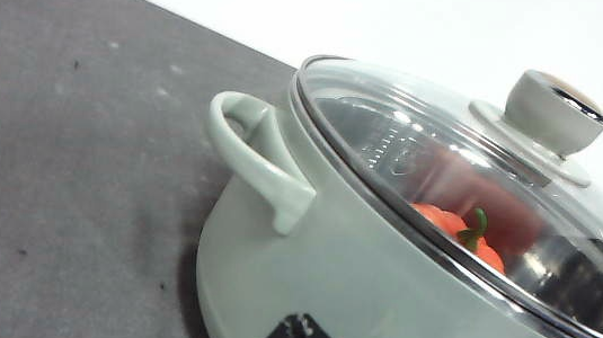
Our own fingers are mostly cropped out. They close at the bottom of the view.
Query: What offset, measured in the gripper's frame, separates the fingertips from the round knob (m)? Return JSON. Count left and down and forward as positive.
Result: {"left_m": -0.114, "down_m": -0.040, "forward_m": 0.119}
